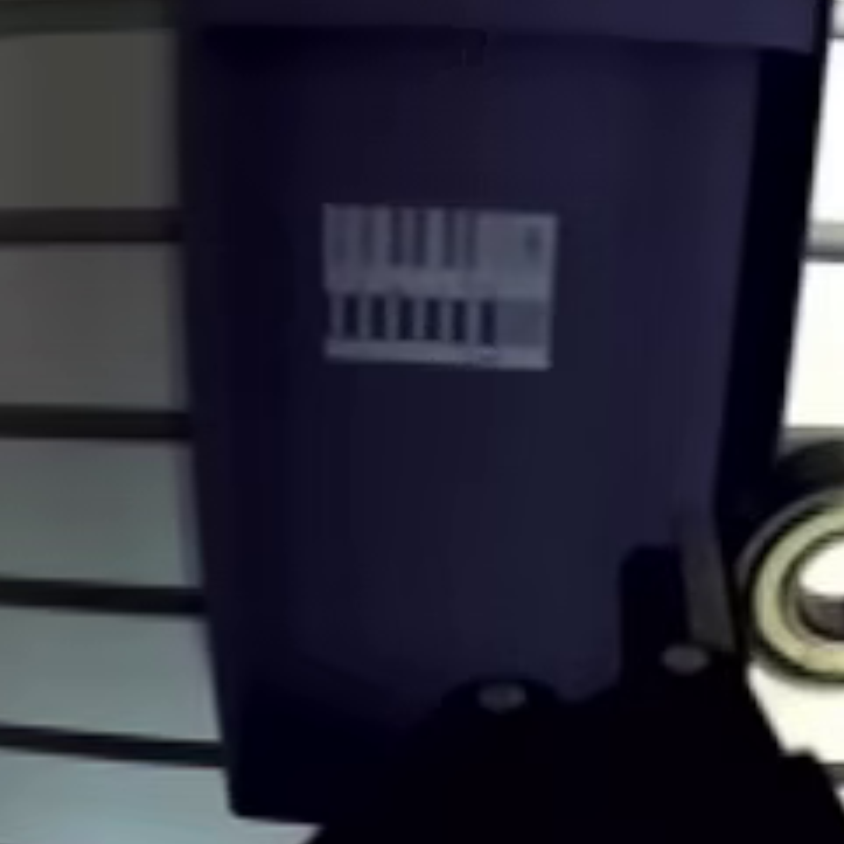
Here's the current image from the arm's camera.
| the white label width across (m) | 0.03 |
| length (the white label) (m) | 0.05 |
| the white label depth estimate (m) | 0.29 |
